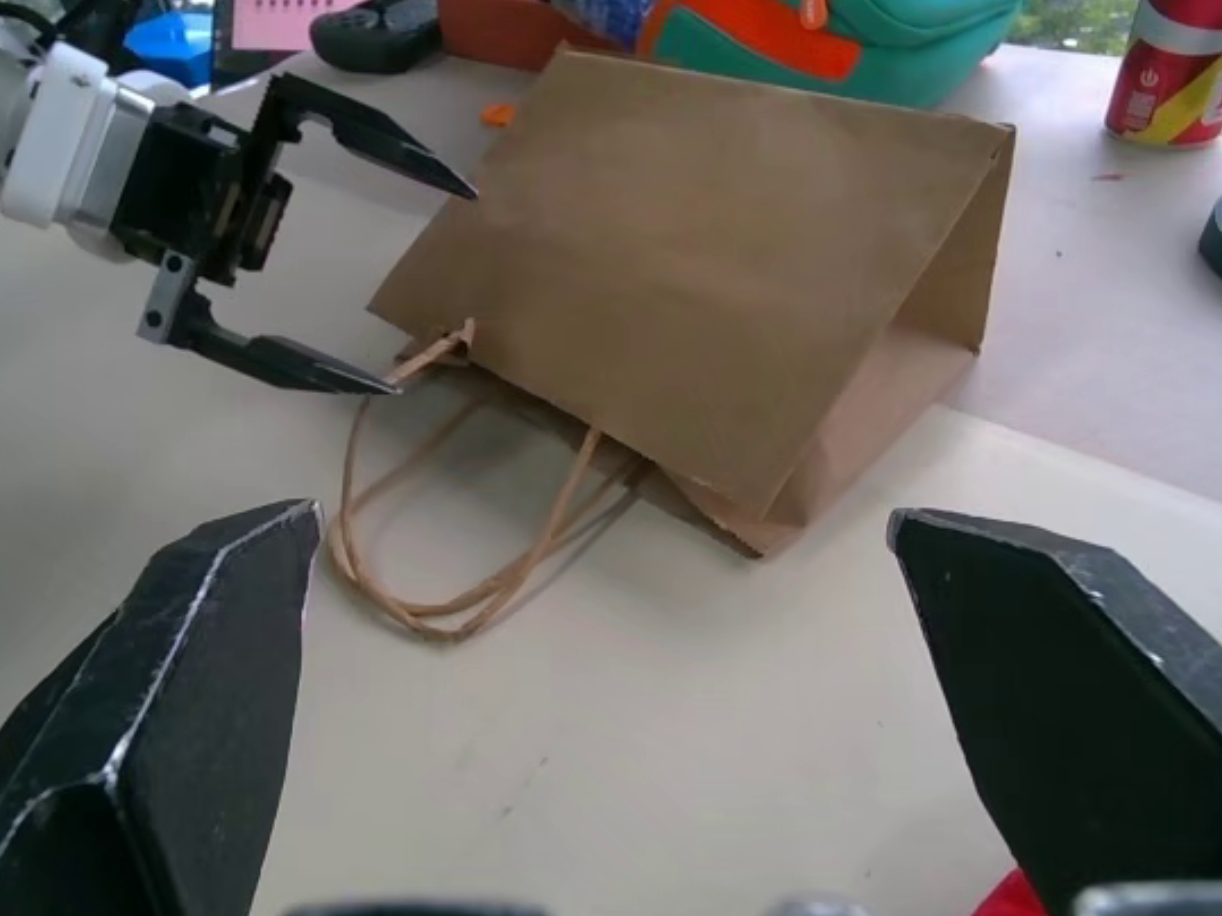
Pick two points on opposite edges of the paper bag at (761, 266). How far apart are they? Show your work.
Physical size ~ 20.6 cm
Endpoints: (523, 108), (945, 387)
Size in pixels = sqrt((945 - 523)**2 + (387 - 108)**2) = 506 px
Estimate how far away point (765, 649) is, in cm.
26.6
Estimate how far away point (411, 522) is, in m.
0.323
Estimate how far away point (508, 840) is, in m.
0.232
